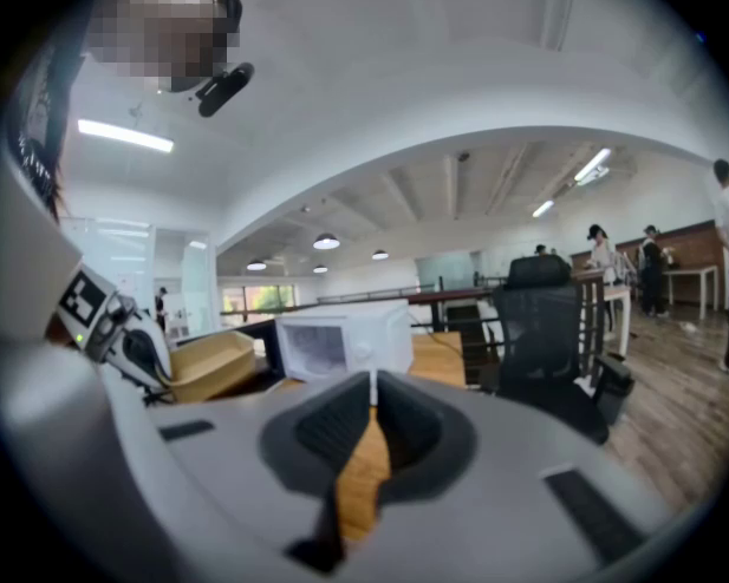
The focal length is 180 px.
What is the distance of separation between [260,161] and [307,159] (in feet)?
3.77

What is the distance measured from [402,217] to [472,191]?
2457mm

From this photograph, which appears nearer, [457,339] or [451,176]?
[457,339]

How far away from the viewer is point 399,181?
4004 millimetres

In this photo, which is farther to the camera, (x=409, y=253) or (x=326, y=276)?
(x=326, y=276)

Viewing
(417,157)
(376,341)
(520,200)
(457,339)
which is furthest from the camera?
(520,200)

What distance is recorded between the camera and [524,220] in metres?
4.17

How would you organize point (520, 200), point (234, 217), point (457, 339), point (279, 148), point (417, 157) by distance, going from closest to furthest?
point (457, 339) → point (417, 157) → point (279, 148) → point (234, 217) → point (520, 200)

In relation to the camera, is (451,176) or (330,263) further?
(330,263)

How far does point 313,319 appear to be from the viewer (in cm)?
53.3

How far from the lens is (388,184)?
12.904 ft

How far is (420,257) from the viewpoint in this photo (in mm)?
5724

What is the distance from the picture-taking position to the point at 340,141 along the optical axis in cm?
142.6

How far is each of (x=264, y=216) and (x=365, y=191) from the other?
124.95 inches

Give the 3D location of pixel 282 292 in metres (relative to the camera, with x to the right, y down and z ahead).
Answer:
(-3.033, 0.035, 6.318)

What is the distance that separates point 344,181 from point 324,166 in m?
0.26

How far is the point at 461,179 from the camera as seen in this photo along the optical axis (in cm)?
366.2

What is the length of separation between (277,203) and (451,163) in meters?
3.52

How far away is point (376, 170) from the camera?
1.44 metres

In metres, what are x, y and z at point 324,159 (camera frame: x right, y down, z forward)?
(-0.418, -1.323, 1.519)

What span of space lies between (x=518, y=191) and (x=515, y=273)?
521.7cm

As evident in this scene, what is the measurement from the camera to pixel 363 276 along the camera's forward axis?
21.053 feet

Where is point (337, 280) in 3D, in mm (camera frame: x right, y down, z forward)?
(-1036, -427, 6712)
